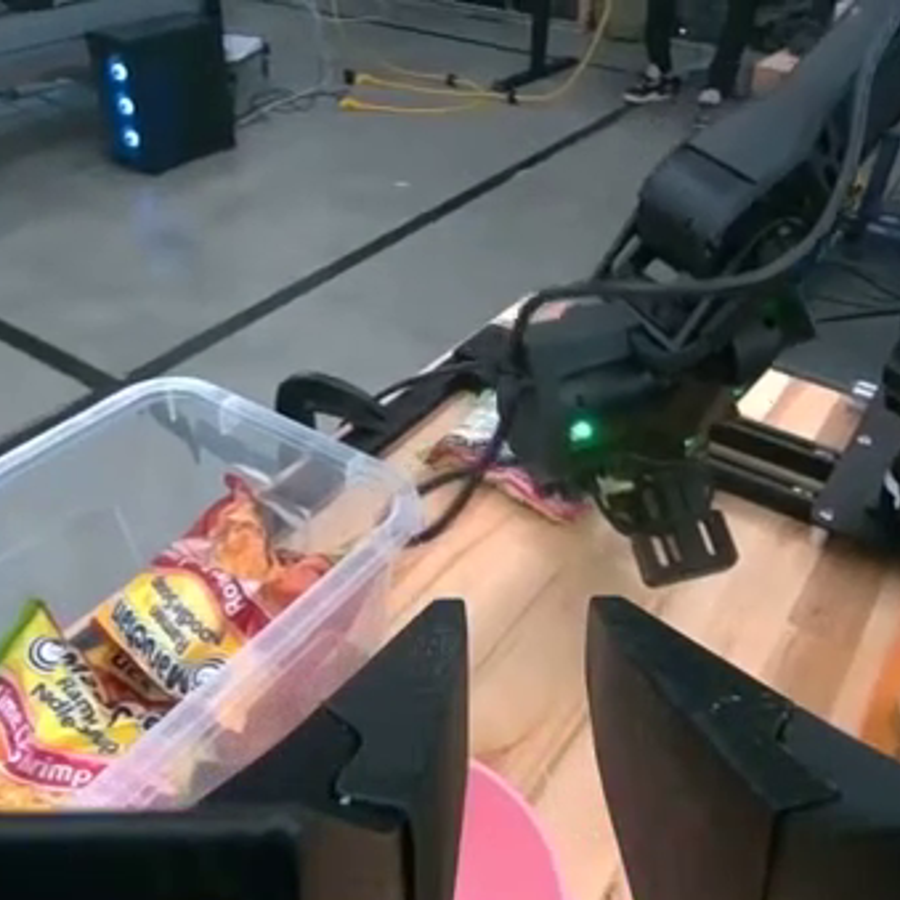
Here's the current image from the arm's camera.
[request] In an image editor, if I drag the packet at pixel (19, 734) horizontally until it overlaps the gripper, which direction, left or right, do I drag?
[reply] right
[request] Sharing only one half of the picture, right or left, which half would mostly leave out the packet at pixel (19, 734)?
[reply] right
